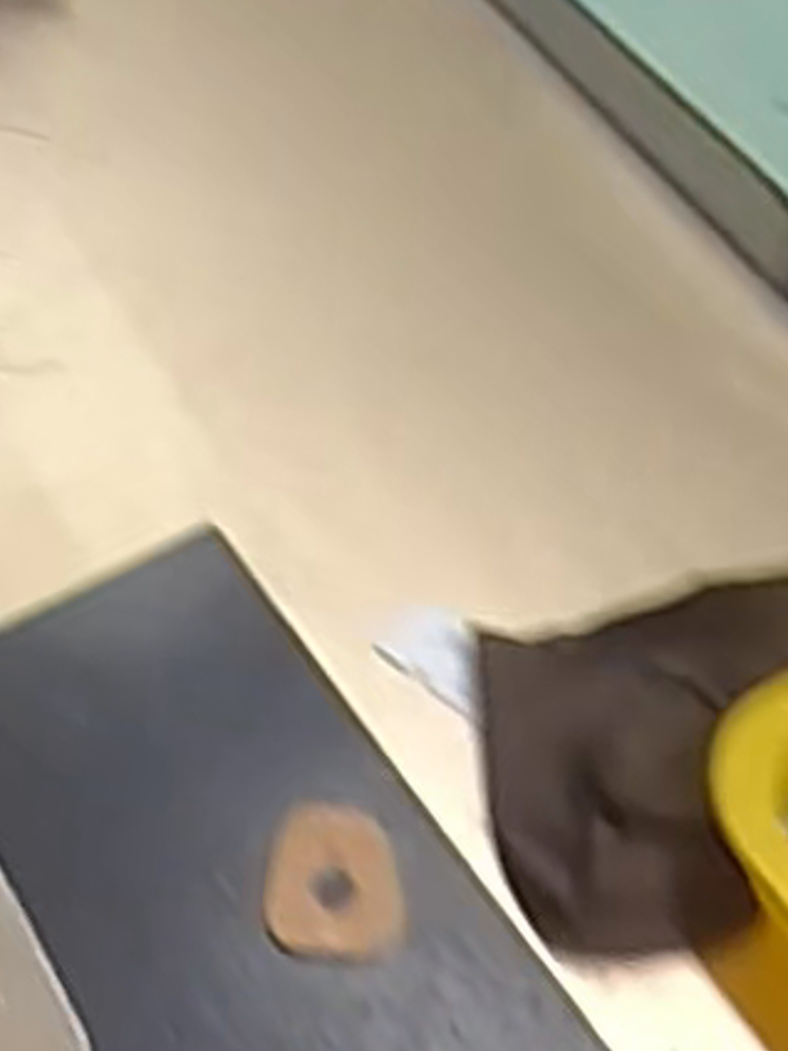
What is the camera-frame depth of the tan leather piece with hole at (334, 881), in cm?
43.7
